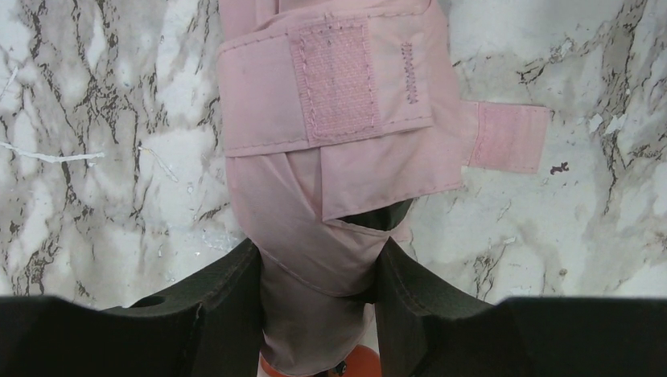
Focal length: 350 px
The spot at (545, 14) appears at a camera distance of 0.149 metres.
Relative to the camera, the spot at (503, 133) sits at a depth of 0.156 metres.
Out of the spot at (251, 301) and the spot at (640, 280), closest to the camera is the spot at (251, 301).
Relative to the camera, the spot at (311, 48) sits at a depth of 0.083 metres.
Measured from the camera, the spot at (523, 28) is 0.149 metres away.
